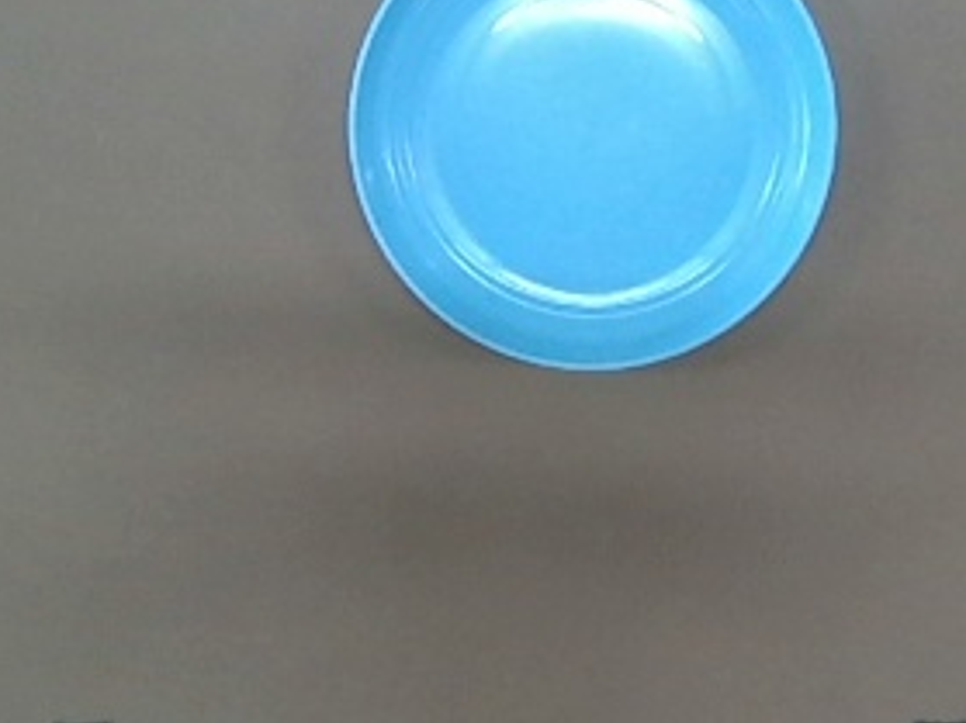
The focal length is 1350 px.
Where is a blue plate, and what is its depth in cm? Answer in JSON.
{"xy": [597, 108], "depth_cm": 56.1}
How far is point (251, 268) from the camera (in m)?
0.575
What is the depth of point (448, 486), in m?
0.593
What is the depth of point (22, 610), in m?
0.598
